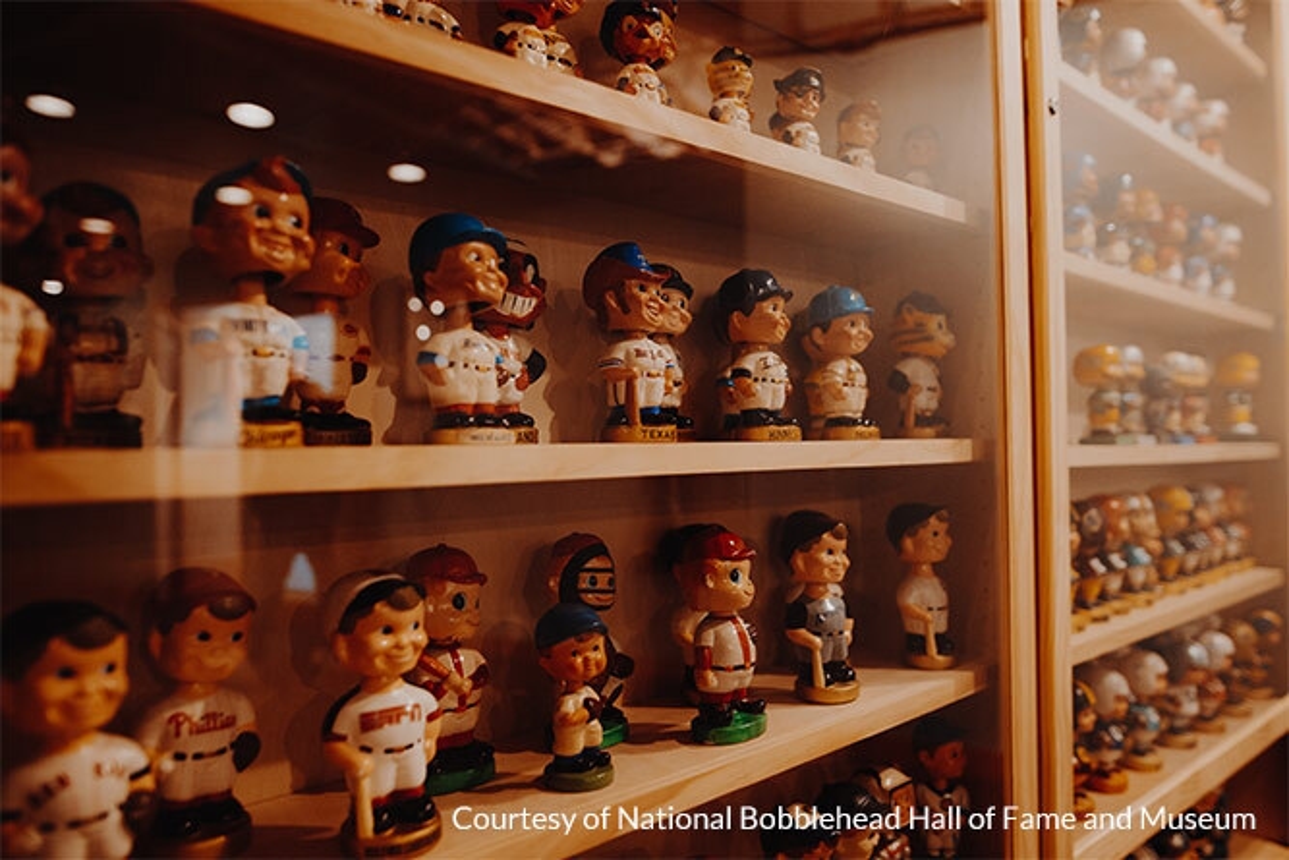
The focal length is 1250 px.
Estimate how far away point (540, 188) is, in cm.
104.9
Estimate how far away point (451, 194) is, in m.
1.006
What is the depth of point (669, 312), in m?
1.044
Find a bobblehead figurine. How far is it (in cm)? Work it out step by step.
Pixel: (248, 323)
Edge pixels: (232, 443), (259, 161)
Span in the image = sqrt((259 - 232)^2 + (443 - 161)^2) = 283 px
Actual span: about 18.6 cm
Distance = focal length * actual span / span in the image = 1250 * 18.6 / 283 = 82.2 cm
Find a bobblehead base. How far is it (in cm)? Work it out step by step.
Pixel: (470, 435)
Edge pixels: (426, 435), (515, 435)
Span in the image = 515 - 426 = 89 px
Actual span: about 6.4 cm
Distance = focal length * actual span / span in the image = 1250 * 6.4 / 89 = 89.9 cm
